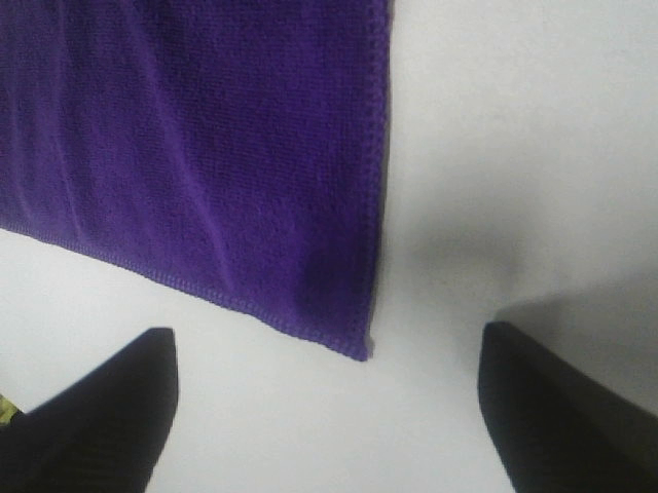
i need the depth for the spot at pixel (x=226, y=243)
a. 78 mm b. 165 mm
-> b.
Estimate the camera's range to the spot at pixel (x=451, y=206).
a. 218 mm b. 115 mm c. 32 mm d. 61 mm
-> b.
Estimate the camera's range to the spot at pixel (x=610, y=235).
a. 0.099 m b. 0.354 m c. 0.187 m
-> a.
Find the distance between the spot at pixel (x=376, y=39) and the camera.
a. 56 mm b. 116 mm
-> b.
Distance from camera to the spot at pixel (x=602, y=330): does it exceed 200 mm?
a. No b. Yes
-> a.
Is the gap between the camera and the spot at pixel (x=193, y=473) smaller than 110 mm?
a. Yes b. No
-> b.
